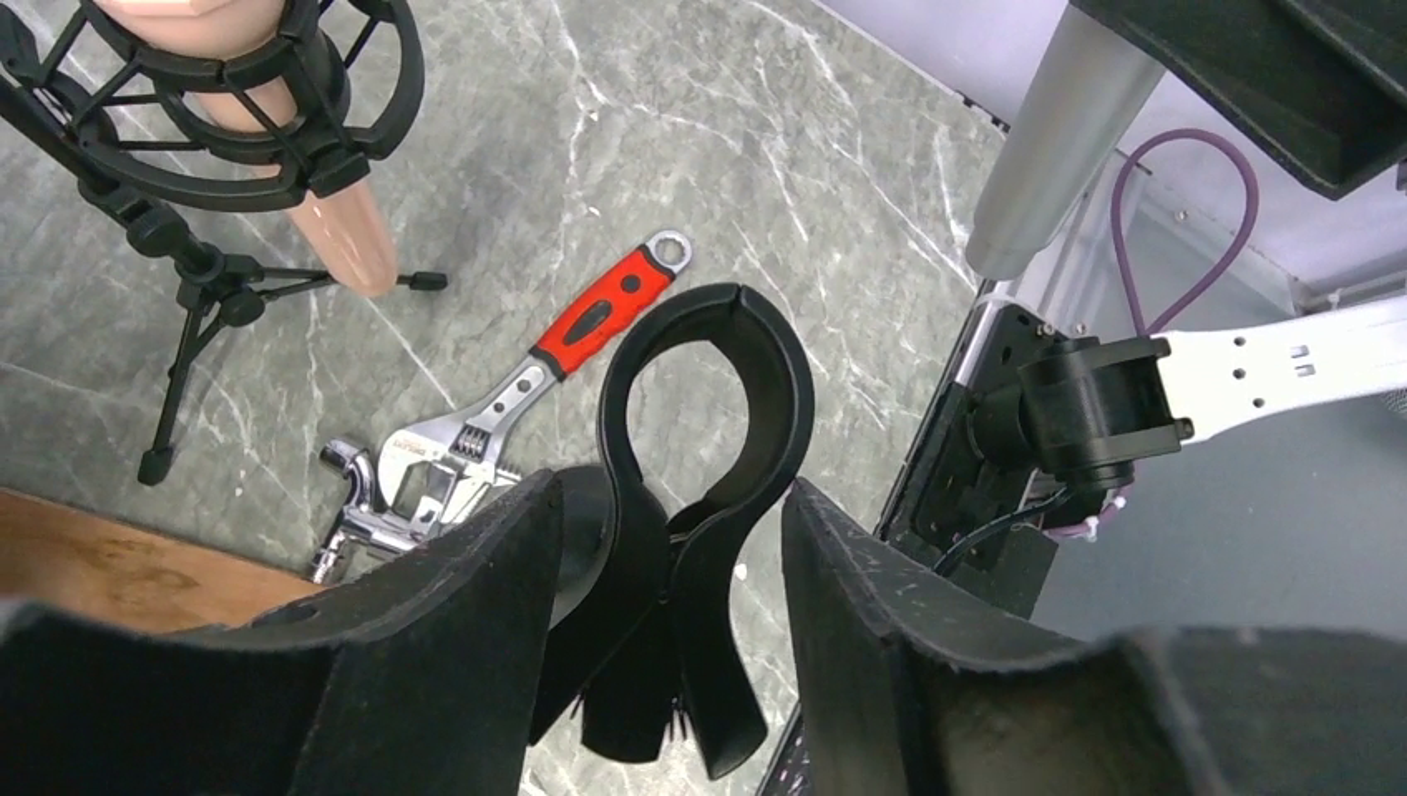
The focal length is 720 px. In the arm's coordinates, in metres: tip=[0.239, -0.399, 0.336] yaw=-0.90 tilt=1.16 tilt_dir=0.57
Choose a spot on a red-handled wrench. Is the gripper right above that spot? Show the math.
Red-handled wrench: pixel (452, 443)
Where the gripper would land: (568, 555)
Error right in the image ≈ -0.075 m
Error up in the image ≈ 0.063 m
Image right, in the arm's axes = (cos(yaw), sin(yaw)) = (cos(-0.90), sin(-0.90)) = (0.622, -0.783)
Image up, in the arm's axes = (-sin(yaw), cos(yaw)) = (0.783, 0.622)
Move = error right * image right + error up * image up = -0.075 * (0.622, -0.783) + 0.063 * (0.783, 0.622) = (0.003, 0.098) m
Target = tip + move = (0.239, -0.399) + (0.003, 0.098) = (0.242, -0.301) m
Length of the move = sqrt(0.003^2 + 0.098^2) = 0.098 m
Lined up (within 0.02 m)? 0.098 >= 0.02, so no
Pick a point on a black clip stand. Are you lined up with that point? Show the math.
Black clip stand: pixel (218, 274)
Where the gripper would land: (568, 555)
Error right in the image ≈ -0.193 m
Error up in the image ≈ 0.133 m
Image right, in the arm's axes = (cos(yaw), sin(yaw)) = (cos(-0.90), sin(-0.90)) = (0.622, -0.783)
Image up, in the arm's axes = (-sin(yaw), cos(yaw)) = (0.783, 0.622)
Move = error right * image right + error up * image up = -0.193 * (0.622, -0.783) + 0.133 * (0.783, 0.622) = (-0.016, 0.234) m
Target = tip + move = (0.239, -0.399) + (-0.016, 0.234) = (0.223, -0.165) m
Length of the move = sqrt((-0.016)^2 + 0.234^2) = 0.235 m
Lined up (within 0.02 m)? 0.235 >= 0.02, so no
